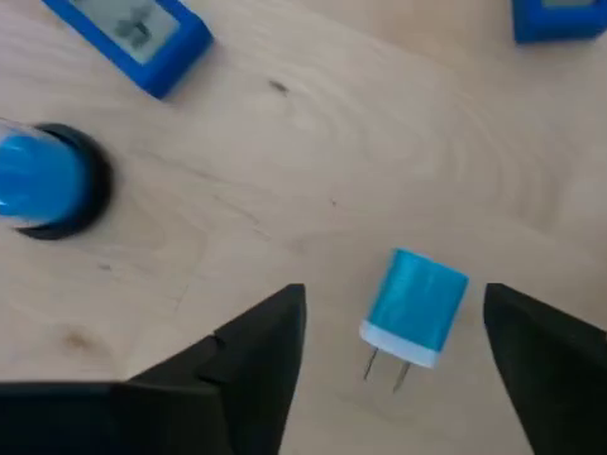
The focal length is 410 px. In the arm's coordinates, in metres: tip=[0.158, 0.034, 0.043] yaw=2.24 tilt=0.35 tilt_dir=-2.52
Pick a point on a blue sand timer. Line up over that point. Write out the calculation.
Blue sand timer: pixel (34, 180)
Where the gripper would land: (376, 272)
Gap right in the picture ≈ -0.124 m
Gap up in the picture ≈ 0.035 m
Picture right, in the arm's axes = (cos(yaw), sin(yaw)) = (cos(2.24), sin(2.24)) = (-0.620, 0.784)
Picture up, in the arm's axes = (-sin(yaw), cos(yaw)) = (-0.784, -0.620)
Move = gap right · picture right + gap up · picture up = -0.124 · (-0.620, 0.784) + 0.035 · (-0.784, -0.620) = (0.049, -0.119) m
New position = tip + move = (0.158, 0.034) + (0.049, -0.119) = (0.207, -0.085) m
Length of the move = √(0.049² + (-0.119)²) = 0.129 m
Lined up to begin with (within 0.02 m)? 0.129 ≥ 0.02, so no
